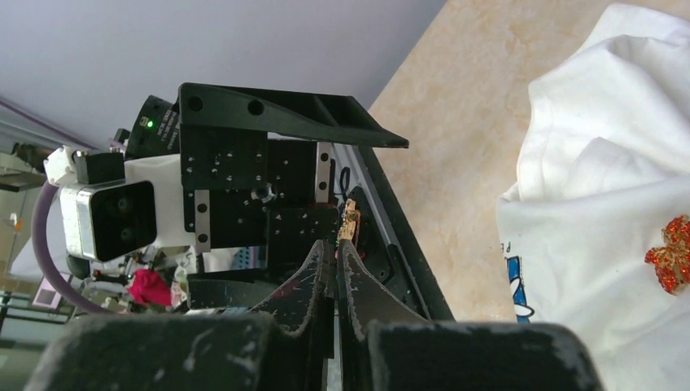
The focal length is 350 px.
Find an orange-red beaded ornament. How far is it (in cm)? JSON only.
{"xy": [669, 258], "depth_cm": 21.2}
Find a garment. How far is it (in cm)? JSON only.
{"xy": [150, 291], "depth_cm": 271.3}
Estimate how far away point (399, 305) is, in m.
0.082
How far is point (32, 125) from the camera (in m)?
0.652
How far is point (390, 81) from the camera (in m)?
0.664
